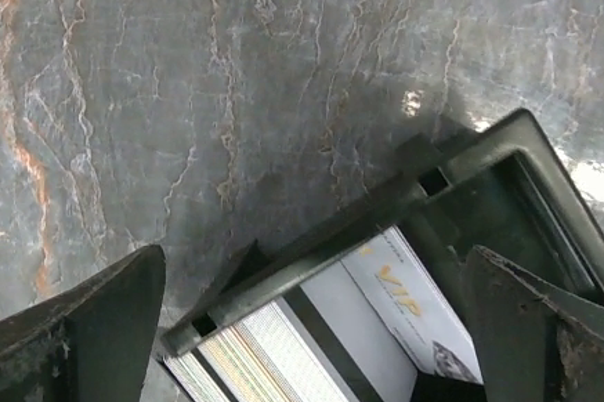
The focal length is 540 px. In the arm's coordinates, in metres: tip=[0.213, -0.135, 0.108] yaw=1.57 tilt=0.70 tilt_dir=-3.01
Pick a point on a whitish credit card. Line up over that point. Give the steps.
Whitish credit card: at (393, 276)
Spot straight below the gripper: (320, 234)
Gap right in the picture ≈ 0.026 m
Gap up in the picture ≈ -0.029 m
Picture right, in the arm's axes = (cos(yaw), sin(yaw)) = (cos(1.57), sin(1.57)) = (0.001, 1.000)
Picture up, in the arm's axes = (-sin(yaw), cos(yaw)) = (-1.000, 0.001)
Move = gap right × picture right + gap up × picture up = 0.026 × (0.001, 1.000) + (-0.029) × (-1.000, 0.001) = (0.029, 0.026) m
Target = tip + move = (0.213, -0.135) + (0.029, 0.026) = (0.242, -0.109) m
Length of the move = √(0.029² + 0.026²) = 0.039 m
Lined up already (within 0.02 m)? 0.039 ≥ 0.02, so no
